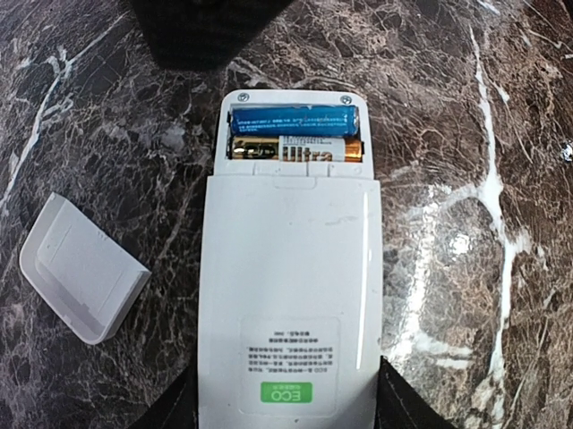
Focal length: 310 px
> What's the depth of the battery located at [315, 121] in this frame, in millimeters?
97mm
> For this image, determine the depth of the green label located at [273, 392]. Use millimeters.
78mm
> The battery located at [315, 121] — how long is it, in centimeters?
4.3cm
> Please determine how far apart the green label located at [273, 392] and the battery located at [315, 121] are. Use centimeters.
8.5cm
